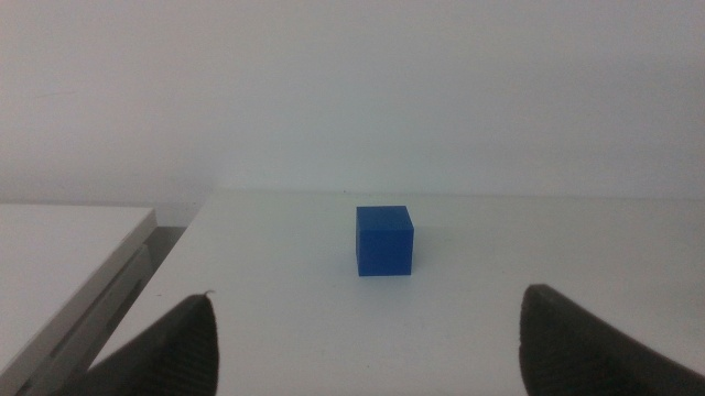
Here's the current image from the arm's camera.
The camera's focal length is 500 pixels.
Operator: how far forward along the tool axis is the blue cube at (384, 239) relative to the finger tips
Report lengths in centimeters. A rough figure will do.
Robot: 30 centimeters
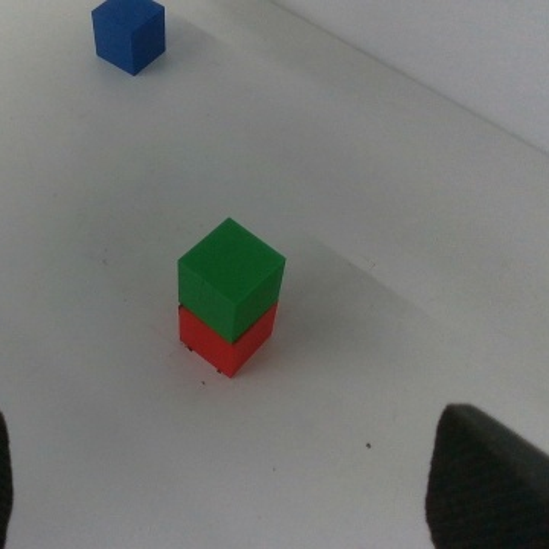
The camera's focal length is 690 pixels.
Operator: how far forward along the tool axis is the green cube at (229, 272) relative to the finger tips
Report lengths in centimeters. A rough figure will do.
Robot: 30 centimeters
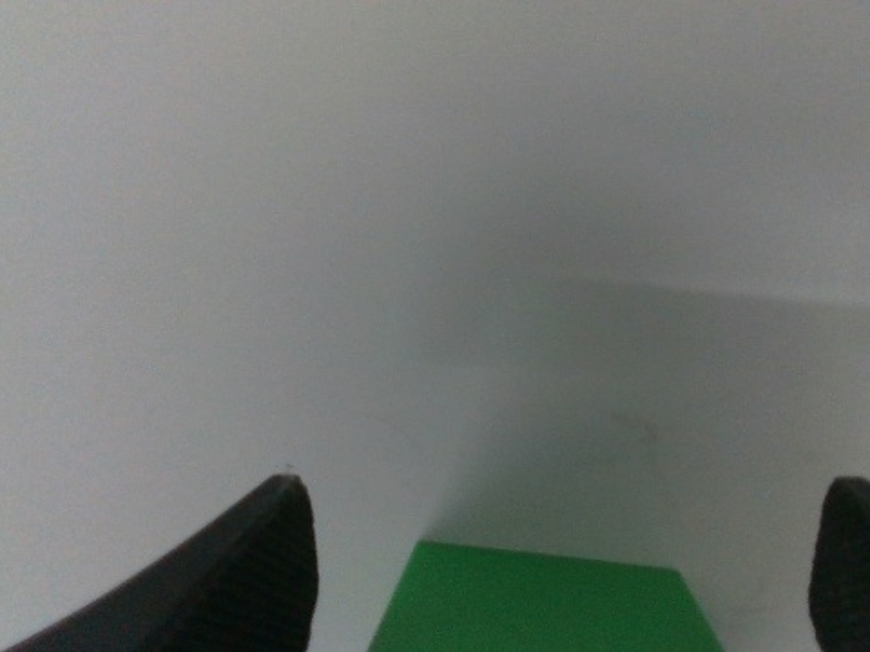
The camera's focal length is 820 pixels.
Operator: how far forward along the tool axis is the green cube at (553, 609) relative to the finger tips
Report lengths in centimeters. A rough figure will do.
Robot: 2 centimeters
